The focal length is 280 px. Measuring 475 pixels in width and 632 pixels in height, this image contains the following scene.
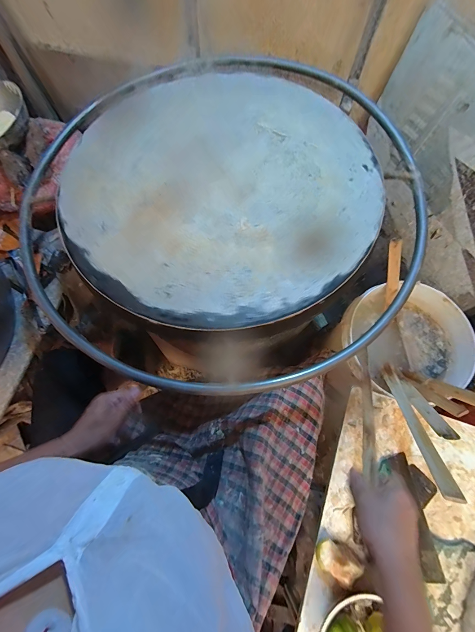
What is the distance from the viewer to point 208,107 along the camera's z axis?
636 millimetres

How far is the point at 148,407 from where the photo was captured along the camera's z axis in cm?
65.2

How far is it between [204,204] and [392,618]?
2.012 ft

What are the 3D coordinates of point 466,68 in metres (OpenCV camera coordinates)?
(0.477, -0.517, 0.587)

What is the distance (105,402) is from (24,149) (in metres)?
0.775

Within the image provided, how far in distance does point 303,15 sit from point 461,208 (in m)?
0.616

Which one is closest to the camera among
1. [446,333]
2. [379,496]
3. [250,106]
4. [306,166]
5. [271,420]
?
[379,496]

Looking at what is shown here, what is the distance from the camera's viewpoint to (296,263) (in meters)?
0.499

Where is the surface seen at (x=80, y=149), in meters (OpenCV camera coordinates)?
(-0.349, -0.370, 0.625)

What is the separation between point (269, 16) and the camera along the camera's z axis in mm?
700

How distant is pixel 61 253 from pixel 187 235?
1.502 feet

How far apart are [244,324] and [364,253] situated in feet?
0.830

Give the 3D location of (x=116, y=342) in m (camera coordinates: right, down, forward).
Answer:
(-0.507, 0.112, 1.177)

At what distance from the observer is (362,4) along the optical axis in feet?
2.130

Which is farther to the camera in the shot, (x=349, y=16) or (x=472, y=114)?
(x=349, y=16)

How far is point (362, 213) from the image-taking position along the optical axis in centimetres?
53.6

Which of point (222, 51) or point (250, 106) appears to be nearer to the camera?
point (250, 106)

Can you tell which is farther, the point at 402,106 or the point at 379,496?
the point at 402,106

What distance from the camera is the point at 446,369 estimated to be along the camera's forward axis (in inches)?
26.70

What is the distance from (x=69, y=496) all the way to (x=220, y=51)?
39.45 inches

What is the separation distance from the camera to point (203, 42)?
2.414ft

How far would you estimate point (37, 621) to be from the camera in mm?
170

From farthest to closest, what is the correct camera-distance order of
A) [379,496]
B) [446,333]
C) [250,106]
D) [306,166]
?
[446,333] > [250,106] > [306,166] > [379,496]
